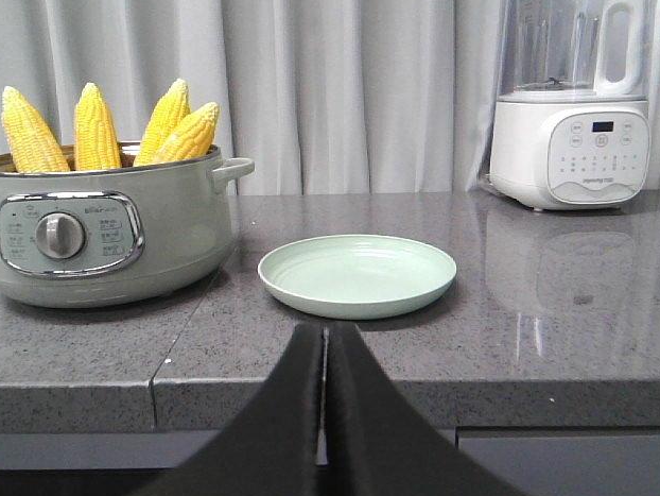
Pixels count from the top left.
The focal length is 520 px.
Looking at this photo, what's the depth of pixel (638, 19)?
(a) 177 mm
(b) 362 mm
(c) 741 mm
(c) 741 mm
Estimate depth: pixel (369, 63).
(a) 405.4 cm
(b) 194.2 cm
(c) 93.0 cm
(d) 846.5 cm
(c) 93.0 cm
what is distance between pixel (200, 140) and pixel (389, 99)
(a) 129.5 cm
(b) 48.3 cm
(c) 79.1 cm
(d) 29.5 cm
(b) 48.3 cm
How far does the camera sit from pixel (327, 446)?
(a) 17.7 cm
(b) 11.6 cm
(b) 11.6 cm
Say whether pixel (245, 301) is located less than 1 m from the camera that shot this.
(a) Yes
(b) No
(a) Yes
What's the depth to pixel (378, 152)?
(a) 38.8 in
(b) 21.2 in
(a) 38.8 in
